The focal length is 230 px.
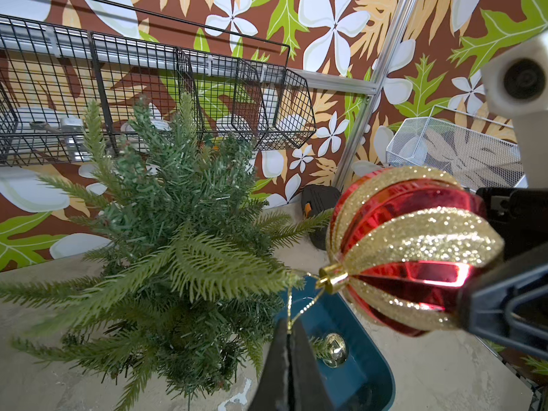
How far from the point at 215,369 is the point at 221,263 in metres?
0.098

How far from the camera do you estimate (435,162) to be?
1.997 ft

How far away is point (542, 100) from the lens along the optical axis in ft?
0.331

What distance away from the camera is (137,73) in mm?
408

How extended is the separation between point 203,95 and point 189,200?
1.142 ft

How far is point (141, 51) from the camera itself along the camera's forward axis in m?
0.371

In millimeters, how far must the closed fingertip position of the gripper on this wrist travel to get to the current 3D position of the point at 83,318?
105

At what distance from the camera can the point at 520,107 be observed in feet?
0.358

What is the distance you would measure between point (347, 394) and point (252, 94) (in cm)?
59.8

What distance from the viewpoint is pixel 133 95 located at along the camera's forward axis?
0.424m

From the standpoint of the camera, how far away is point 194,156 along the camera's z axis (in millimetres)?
236

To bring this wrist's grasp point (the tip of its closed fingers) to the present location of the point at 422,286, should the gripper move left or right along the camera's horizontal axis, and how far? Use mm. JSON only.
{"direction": "right", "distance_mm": 49}

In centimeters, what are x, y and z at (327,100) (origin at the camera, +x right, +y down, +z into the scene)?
(16.0, -28.9, 66.1)

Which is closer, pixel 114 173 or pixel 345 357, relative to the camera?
pixel 114 173

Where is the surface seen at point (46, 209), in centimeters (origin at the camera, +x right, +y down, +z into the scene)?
(-43.0, 0.7, 46.5)

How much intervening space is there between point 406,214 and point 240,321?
20.0cm

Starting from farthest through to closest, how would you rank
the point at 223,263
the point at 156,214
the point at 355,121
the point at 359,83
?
the point at 355,121 > the point at 359,83 > the point at 156,214 > the point at 223,263

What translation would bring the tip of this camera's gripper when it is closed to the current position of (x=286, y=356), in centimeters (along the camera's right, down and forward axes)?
(-0.2, -0.5, -2.3)

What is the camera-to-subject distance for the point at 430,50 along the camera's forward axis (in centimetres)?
57.5

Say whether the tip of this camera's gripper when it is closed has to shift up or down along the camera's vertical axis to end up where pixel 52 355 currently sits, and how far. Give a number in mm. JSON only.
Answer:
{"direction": "down", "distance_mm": 50}

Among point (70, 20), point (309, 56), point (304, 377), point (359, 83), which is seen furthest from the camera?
point (359, 83)

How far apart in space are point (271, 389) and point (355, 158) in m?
0.865

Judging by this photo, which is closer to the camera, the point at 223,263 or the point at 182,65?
the point at 223,263

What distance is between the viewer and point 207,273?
0.456 ft

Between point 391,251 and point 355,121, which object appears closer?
point 391,251

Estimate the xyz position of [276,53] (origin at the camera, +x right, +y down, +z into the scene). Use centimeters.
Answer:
(0.6, -31.4, 50.5)

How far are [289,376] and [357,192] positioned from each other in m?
0.072
